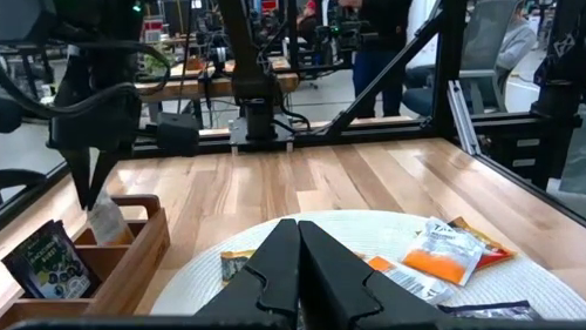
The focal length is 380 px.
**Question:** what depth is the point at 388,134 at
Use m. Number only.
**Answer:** 0.780

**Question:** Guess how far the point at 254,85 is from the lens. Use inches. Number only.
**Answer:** 27.5

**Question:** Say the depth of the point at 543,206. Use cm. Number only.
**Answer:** 51.2

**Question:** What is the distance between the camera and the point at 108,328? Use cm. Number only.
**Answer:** 3.3

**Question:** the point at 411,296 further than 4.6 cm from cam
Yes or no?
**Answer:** Yes.

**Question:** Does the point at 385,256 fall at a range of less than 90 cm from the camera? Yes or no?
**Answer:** Yes.

